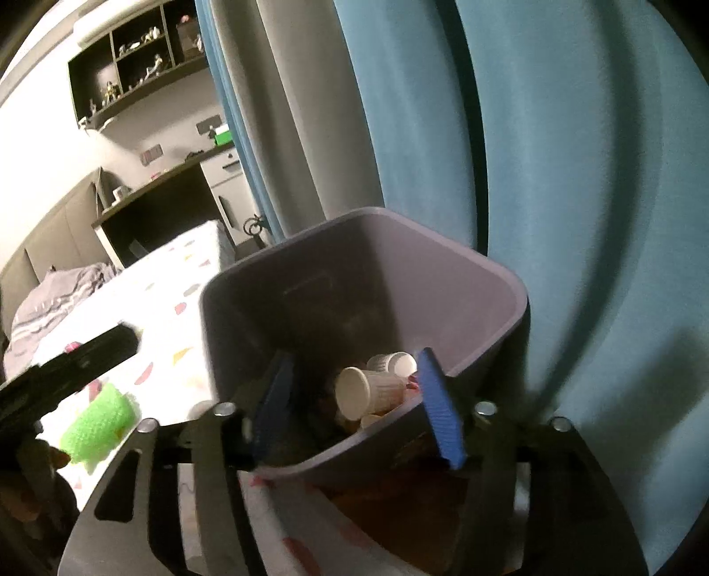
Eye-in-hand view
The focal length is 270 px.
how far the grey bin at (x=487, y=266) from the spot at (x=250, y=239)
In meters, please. 1.382 m
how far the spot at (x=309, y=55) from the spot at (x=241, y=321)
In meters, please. 0.327 m
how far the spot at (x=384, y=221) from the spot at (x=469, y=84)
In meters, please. 0.186 m
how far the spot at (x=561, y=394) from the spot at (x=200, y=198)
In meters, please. 1.652 m
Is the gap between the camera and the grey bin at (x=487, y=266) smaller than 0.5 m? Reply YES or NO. YES
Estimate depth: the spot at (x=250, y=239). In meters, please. 1.390 m
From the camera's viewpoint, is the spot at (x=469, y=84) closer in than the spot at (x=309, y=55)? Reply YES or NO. YES
